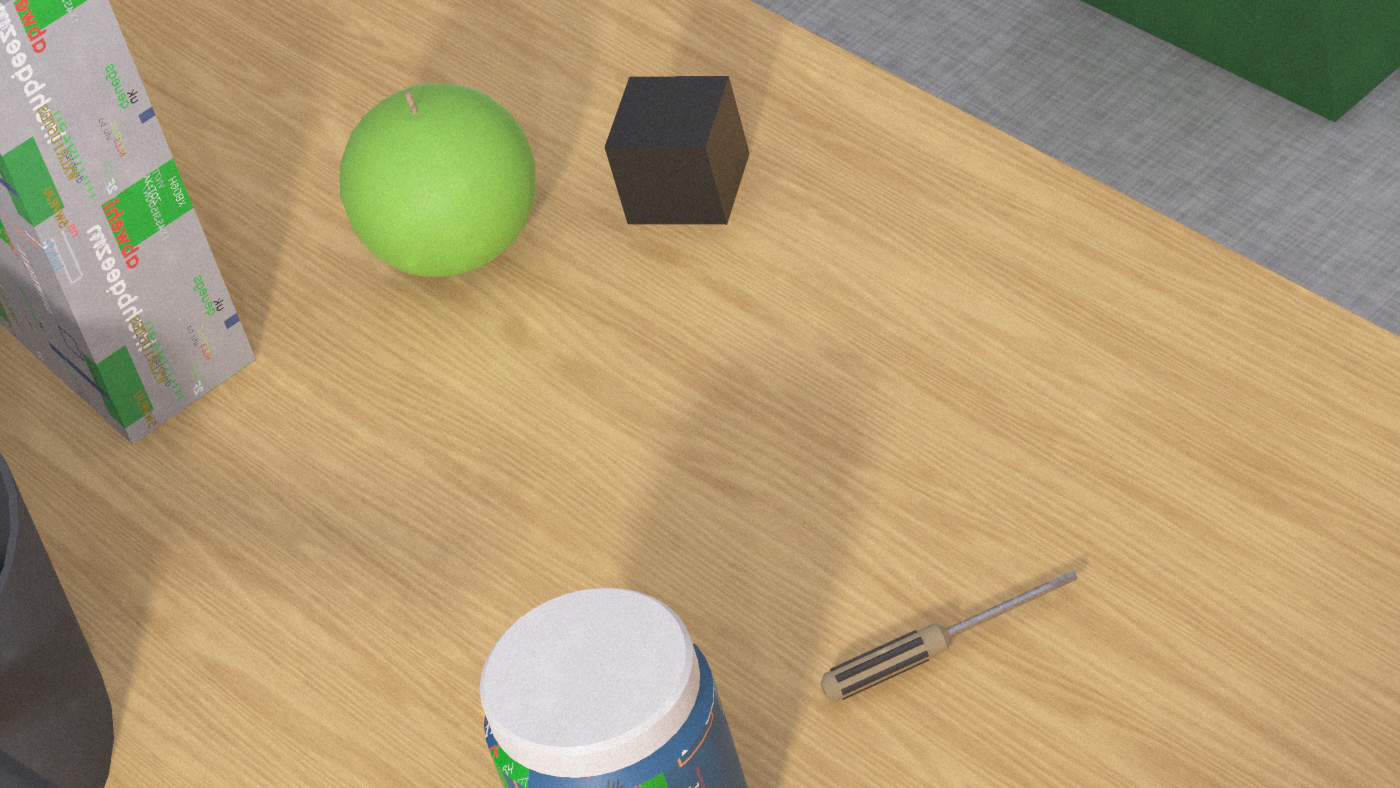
What's the camera's distance to the jar at (605, 699)?
Options: 0.72 m | 1.22 m
-> 1.22 m
Looking at this photo, is the block at (677, 150) or the spot at (1289, 191) farther from where the picture was taken?
Options: the block at (677, 150) | the spot at (1289, 191)
-> the spot at (1289, 191)
Find the distance between the block at (677, 150) and the screwdriver at (916, 647).
Options: 0.26 m | 0.08 m | 0.04 m | 0.14 m
-> 0.26 m
How far back from the lens is the screwdriver at (916, 647)?
Options: 2.62 m | 1.33 m | 5.14 m
-> 1.33 m
How far are the jar at (605, 699) and the spot at (1, 188) from each other?
Options: 0.23 m | 0.83 m | 0.54 m | 0.36 m
-> 0.36 m
How far off is the spot at (118, 84) from whoever took this picture?
Options: 0.84 m | 1.41 m
-> 1.41 m
Camera-to-spot at (159, 265) range?
Options: 1.47 m | 0.75 m | 2.88 m
-> 1.47 m
What's the depth to the spot at (57, 602)?
Options: 1.35 m | 0.65 m
-> 1.35 m
